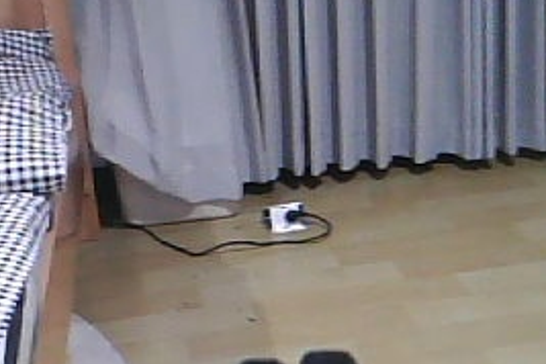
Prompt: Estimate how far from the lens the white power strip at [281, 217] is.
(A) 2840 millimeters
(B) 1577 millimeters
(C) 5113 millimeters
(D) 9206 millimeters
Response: A

